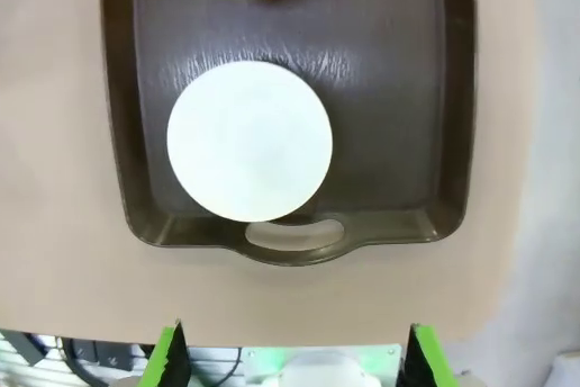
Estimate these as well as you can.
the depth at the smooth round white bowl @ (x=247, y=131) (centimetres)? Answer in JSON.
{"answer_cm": 27}
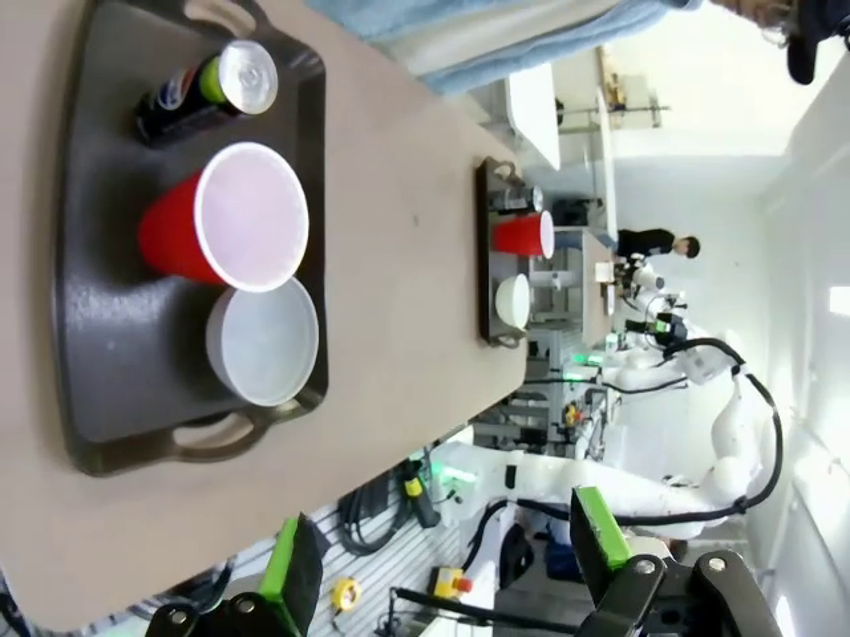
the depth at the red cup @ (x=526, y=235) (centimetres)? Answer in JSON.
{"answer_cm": 94}
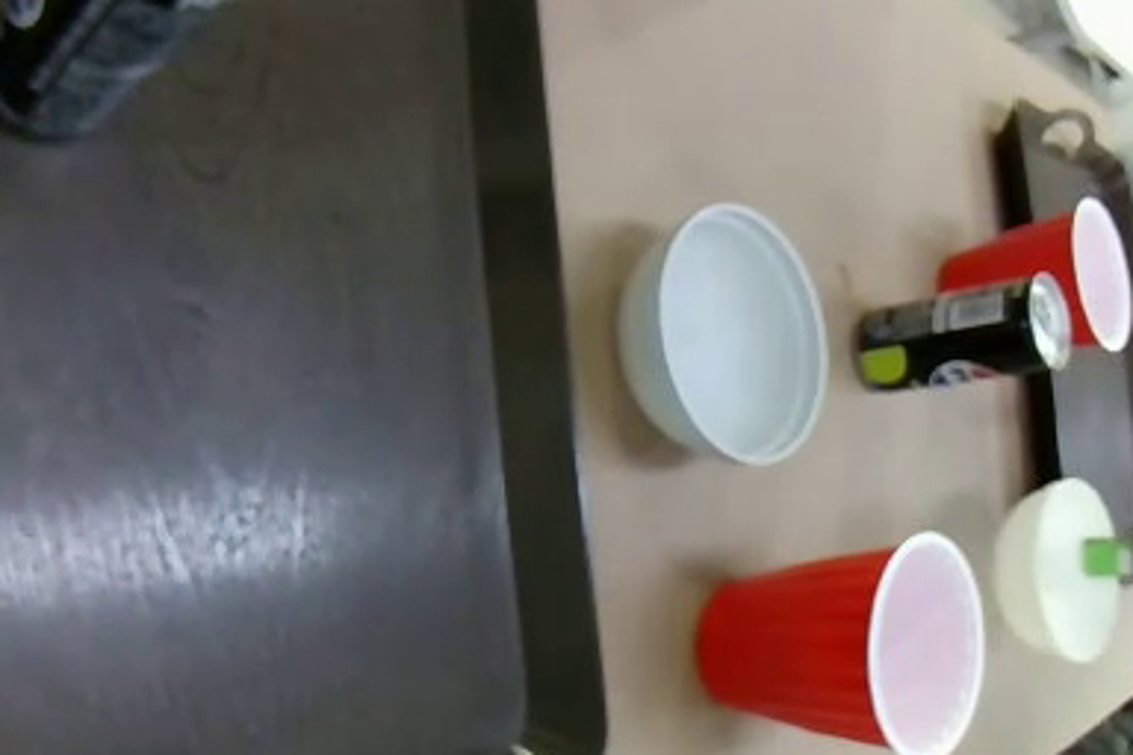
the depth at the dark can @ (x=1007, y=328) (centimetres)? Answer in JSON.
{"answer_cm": 52}
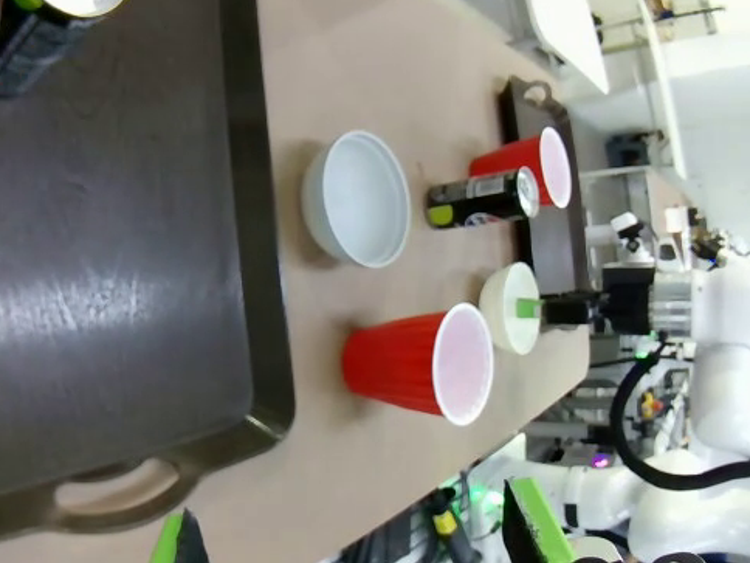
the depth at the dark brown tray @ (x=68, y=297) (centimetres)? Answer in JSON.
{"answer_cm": 31}
